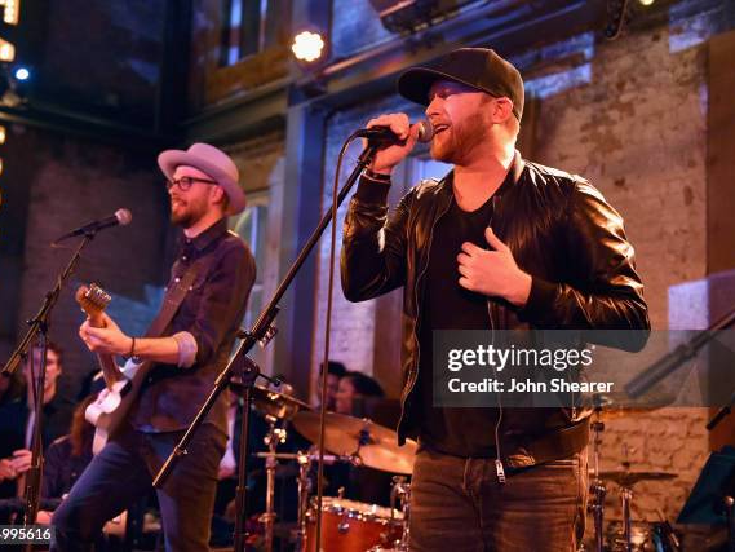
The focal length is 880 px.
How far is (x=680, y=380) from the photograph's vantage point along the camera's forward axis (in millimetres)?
6363

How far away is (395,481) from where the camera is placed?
18.8 feet

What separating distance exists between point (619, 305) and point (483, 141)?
681mm

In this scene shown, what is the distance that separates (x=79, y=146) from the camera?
12013 millimetres

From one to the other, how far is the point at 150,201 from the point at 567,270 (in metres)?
10.9

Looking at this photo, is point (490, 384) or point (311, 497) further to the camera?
point (311, 497)

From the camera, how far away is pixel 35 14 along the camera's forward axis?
1164cm

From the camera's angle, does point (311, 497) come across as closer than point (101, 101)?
Yes

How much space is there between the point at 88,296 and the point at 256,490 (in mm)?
4112

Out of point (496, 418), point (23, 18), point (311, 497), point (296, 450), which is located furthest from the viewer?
point (23, 18)

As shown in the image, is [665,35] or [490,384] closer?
[490,384]

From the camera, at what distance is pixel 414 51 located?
8.66 m

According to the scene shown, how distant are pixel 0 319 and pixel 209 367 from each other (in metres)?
7.70

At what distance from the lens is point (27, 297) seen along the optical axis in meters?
11.3

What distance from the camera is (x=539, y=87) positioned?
7.96 m

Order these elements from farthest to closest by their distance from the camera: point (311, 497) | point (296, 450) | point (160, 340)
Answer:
1. point (296, 450)
2. point (311, 497)
3. point (160, 340)

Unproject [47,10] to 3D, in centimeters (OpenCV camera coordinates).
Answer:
(-431, -356, 1181)

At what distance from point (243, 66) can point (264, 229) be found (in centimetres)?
239

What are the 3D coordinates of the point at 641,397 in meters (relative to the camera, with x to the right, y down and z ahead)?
(1.74, 0.77, 5.60)

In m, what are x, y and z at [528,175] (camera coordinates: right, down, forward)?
(0.49, -0.31, 2.68)

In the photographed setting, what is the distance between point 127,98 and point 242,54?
1.77 metres

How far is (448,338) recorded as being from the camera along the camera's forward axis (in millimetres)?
2548

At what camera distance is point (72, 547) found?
153 inches
